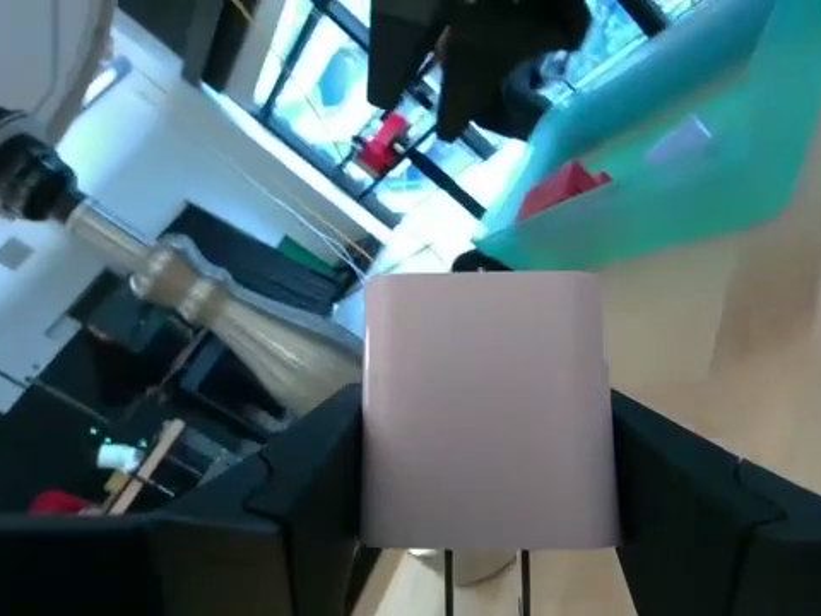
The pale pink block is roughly 1.5 inches across.
